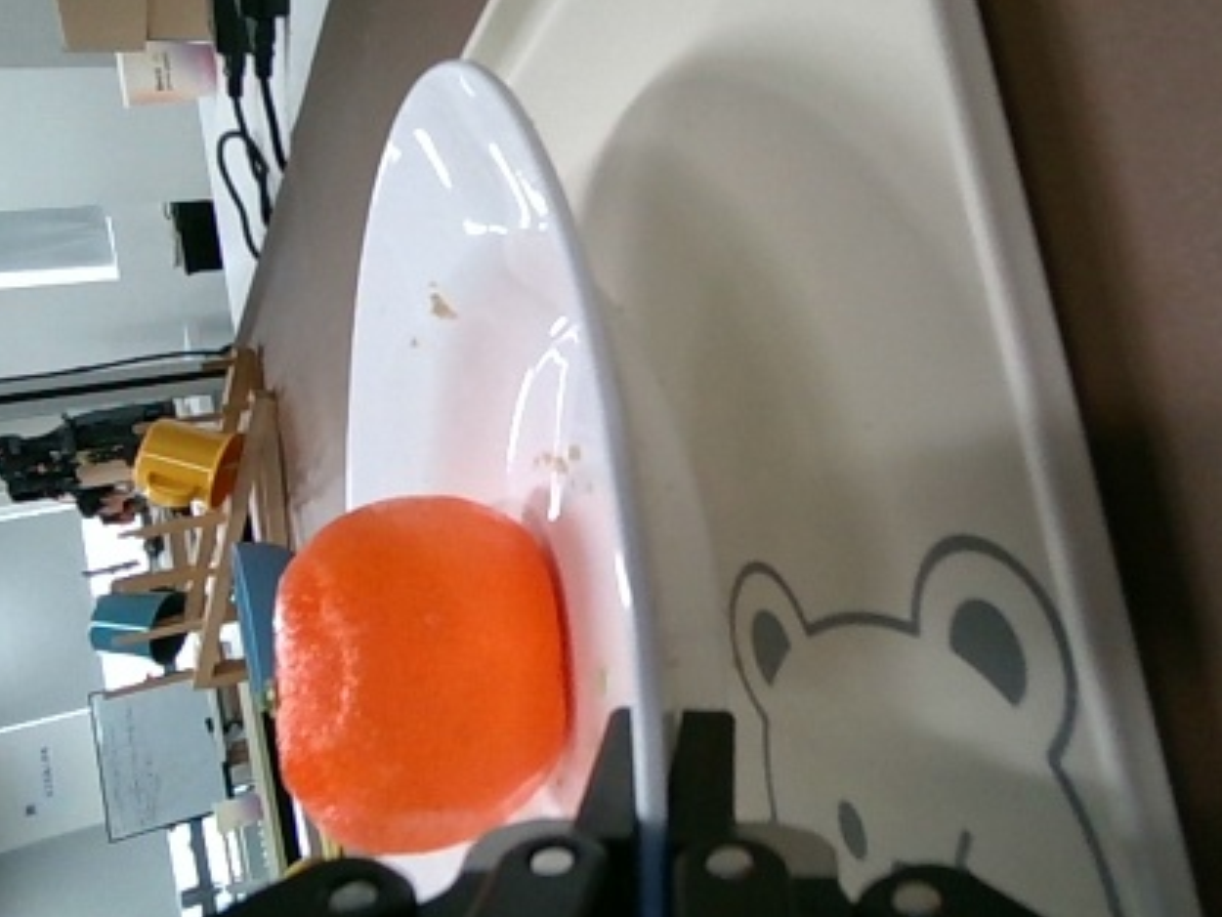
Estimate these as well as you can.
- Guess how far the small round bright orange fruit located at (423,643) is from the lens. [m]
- Approximately 0.221 metres
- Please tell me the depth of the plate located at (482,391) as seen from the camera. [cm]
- Approximately 27.7 centimetres
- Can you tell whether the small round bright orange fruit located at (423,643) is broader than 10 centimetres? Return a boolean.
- False
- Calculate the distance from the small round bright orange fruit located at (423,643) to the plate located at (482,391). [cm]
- Approximately 7.4 centimetres
